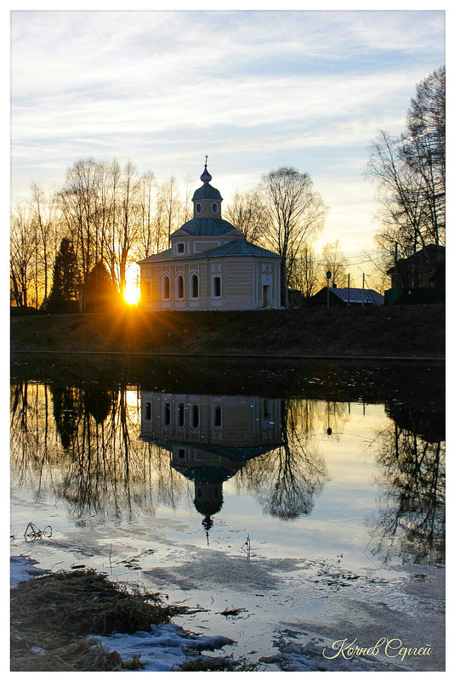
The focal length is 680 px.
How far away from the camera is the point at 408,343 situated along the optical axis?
37.1 meters

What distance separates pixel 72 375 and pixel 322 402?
14.4 m

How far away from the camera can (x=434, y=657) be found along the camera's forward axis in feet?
17.1

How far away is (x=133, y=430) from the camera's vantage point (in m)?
15.3

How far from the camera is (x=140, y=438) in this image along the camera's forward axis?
47.3ft

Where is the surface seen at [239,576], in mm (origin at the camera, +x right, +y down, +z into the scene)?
(119, 2358, 6766)

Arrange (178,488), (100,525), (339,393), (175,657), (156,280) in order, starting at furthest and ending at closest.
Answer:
(156,280)
(339,393)
(178,488)
(100,525)
(175,657)

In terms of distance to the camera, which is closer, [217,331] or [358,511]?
[358,511]

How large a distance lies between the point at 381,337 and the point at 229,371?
1167cm

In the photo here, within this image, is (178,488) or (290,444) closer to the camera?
(178,488)

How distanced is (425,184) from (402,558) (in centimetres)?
3587

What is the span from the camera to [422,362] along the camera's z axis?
33500mm

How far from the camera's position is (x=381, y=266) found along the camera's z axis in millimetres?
68125

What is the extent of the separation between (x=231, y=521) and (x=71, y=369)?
1050 inches

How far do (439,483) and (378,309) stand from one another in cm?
3305

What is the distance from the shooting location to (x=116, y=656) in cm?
492

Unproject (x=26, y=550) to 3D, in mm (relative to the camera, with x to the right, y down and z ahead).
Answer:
(-2213, 2316, 7480)

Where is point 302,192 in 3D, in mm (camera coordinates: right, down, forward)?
(6599, -13048, 59812)

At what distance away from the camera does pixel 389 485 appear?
10195 mm

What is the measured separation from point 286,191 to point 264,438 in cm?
4836

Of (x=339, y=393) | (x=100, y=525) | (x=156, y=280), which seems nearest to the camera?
(x=100, y=525)

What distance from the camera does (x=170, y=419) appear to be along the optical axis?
55.5 ft

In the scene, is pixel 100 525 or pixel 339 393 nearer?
pixel 100 525
